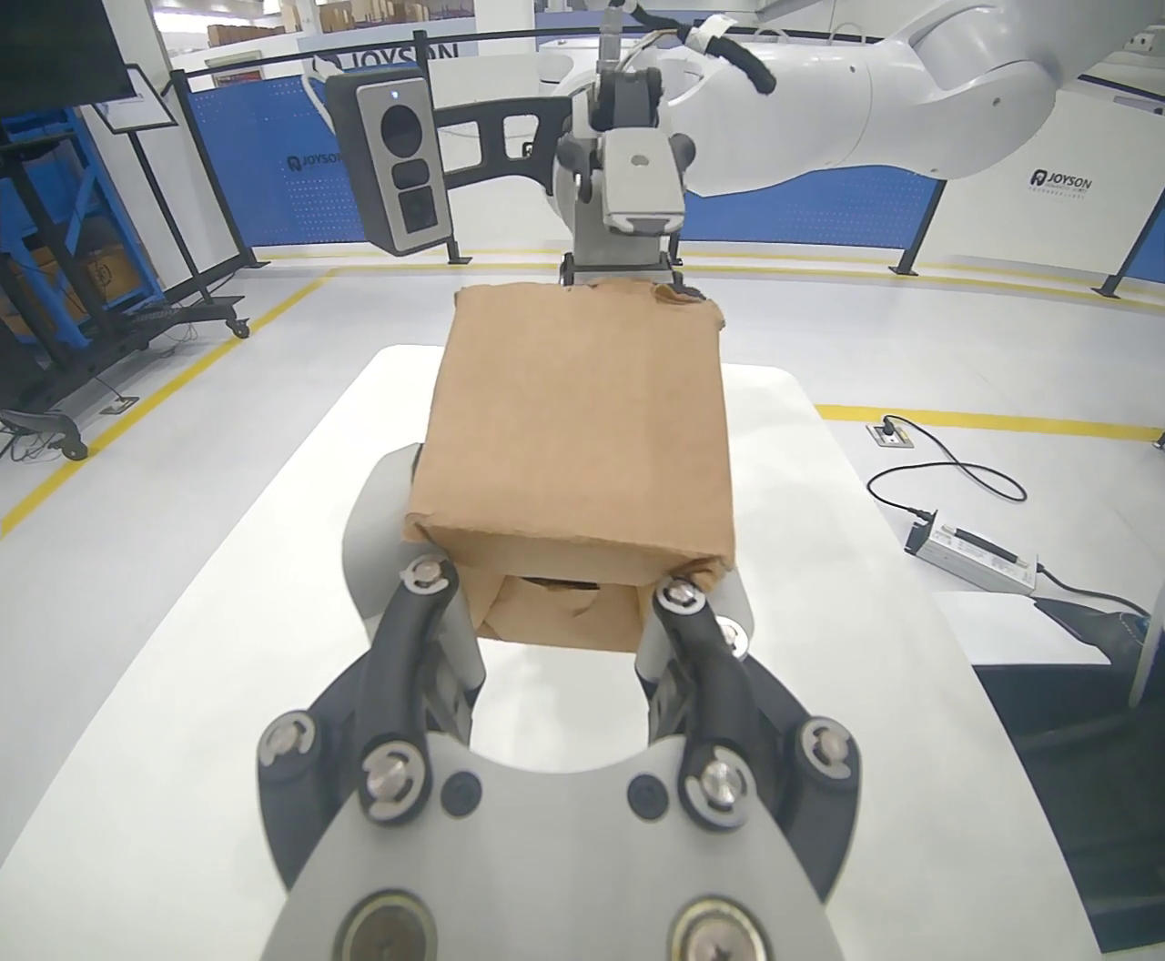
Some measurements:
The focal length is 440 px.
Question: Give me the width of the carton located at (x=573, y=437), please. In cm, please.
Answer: approx. 6.8 cm

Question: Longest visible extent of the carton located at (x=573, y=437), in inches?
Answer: approx. 4.1 in

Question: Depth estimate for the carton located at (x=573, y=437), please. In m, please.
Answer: approx. 0.095 m

